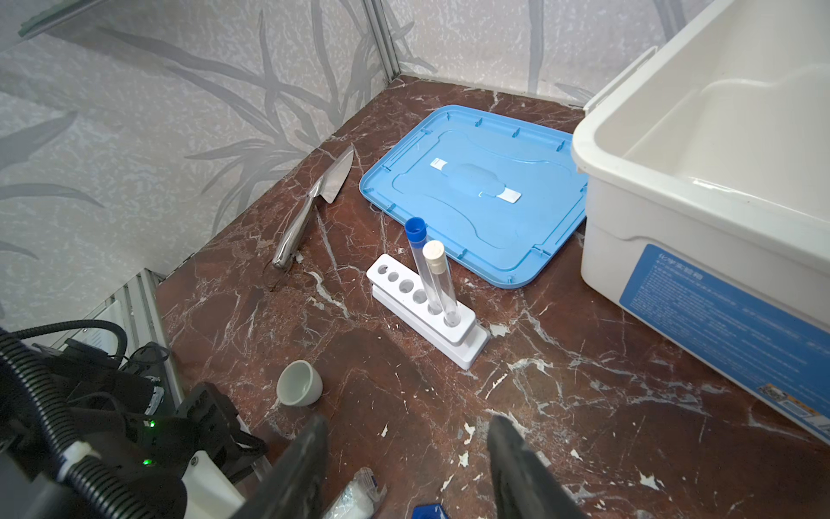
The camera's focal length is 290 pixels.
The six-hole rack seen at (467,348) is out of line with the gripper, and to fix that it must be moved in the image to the left.
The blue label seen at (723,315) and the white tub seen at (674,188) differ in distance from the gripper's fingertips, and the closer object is the white tub.
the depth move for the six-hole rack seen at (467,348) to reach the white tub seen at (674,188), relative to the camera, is closer
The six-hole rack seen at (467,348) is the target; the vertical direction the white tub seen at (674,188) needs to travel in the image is down.
